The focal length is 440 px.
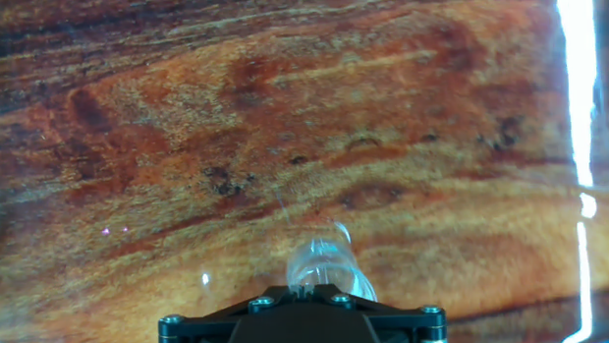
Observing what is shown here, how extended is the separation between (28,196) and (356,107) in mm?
378

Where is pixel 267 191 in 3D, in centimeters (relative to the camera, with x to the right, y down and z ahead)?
(-4.2, 2.2, 50.3)

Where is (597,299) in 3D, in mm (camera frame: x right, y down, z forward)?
(347, 151, 522)

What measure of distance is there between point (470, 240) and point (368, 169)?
144 millimetres

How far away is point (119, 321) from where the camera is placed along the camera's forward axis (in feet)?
1.675

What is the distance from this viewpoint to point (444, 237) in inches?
20.14

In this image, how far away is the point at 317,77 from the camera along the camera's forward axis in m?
0.493

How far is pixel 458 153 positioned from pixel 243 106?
0.248 meters

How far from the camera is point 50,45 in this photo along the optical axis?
0.483 meters

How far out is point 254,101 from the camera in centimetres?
49.3

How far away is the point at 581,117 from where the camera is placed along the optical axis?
503 millimetres

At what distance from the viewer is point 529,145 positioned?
505 mm

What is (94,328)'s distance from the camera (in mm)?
510

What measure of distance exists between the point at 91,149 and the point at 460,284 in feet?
1.462

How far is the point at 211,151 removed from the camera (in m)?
0.497

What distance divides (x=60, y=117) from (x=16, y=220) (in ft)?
0.418

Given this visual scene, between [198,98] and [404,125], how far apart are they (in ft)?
0.756

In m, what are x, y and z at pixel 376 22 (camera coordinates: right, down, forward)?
(0.079, -0.163, 0.489)
